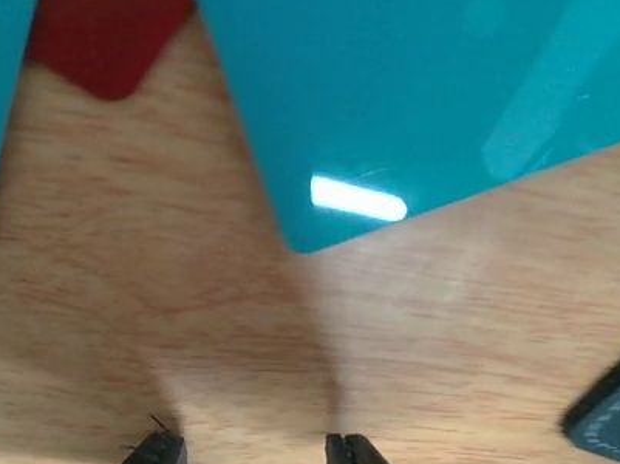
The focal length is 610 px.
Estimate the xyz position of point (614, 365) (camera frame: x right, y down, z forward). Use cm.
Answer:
(5.2, 2.3, 10.7)

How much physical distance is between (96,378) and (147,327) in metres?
0.01

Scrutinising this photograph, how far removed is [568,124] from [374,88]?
0.03 m

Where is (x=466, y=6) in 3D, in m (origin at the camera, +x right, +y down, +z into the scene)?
(0.016, -0.023, 0.064)

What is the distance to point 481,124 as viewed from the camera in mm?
72

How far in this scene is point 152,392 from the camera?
0.280ft

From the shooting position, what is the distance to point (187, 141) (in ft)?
0.22

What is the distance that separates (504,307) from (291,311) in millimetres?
33

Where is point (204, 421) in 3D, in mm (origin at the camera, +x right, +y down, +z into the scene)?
(-16, 29, 91)

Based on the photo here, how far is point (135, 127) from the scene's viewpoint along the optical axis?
6.4 cm

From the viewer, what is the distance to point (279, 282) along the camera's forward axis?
8.0cm

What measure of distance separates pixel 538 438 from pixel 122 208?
3.48 inches

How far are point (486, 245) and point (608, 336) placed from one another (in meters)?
0.03

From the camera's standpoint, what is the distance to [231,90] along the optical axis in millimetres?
62

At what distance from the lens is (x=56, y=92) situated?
60 millimetres

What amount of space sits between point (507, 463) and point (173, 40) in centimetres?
9.8

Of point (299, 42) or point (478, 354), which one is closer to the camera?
point (299, 42)

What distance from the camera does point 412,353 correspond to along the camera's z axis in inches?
3.69

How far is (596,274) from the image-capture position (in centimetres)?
9.3

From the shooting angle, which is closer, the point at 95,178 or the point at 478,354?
the point at 95,178
